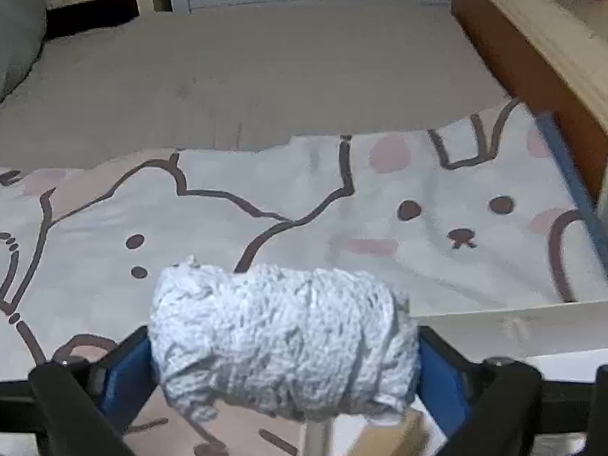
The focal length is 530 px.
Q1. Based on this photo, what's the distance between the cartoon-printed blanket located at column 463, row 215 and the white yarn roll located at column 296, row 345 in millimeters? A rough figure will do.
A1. 378 mm.

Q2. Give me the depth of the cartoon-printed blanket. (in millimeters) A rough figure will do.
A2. 459 mm.

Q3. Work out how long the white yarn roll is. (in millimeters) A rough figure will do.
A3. 62 mm.

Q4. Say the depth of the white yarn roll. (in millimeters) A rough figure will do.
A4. 114 mm.

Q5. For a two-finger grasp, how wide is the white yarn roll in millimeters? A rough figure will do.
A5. 36 mm.

